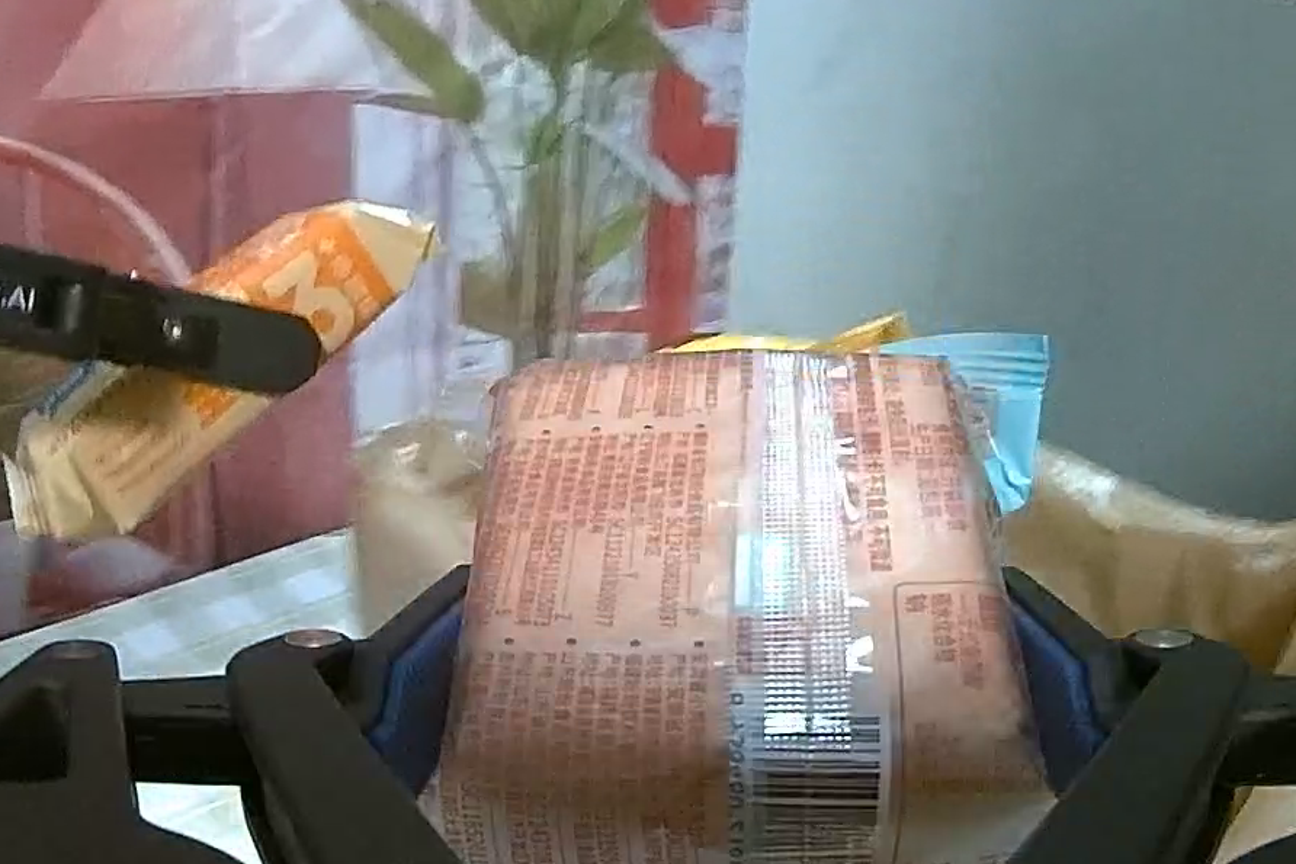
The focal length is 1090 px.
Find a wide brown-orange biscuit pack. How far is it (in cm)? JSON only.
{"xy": [743, 597], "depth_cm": 11.8}
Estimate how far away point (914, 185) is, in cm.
128.3
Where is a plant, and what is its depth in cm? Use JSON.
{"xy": [583, 16], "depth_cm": 81.4}
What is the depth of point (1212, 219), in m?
1.343
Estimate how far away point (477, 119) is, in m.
0.772
